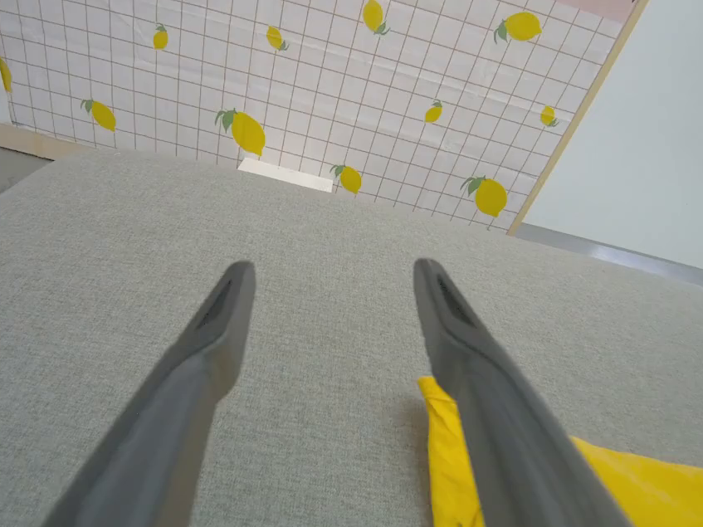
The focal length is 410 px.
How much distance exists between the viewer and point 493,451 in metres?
0.065

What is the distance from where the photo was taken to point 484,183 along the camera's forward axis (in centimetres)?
96.3

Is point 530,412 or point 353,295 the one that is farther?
point 353,295

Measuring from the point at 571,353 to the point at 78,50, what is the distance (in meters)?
1.031

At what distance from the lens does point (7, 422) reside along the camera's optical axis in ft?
0.598

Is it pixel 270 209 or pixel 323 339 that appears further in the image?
pixel 270 209

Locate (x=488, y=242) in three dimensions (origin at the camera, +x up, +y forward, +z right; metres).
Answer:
(0.023, 0.449, 0.147)

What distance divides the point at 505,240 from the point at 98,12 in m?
0.884

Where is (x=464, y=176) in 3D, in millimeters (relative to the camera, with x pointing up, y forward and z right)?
(204, 952, 260)

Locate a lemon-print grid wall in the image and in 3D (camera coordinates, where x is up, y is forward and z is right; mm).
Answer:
(285, 68), at (406, 811, -136)

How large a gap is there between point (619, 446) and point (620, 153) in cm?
106.4

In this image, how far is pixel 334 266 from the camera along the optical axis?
331 mm

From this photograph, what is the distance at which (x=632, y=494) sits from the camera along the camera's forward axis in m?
0.220

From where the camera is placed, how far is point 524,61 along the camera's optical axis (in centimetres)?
80.1

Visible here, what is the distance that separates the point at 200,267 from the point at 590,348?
309 mm

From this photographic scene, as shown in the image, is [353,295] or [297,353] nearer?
[297,353]

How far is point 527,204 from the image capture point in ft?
3.261

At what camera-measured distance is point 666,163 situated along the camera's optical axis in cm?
110.3
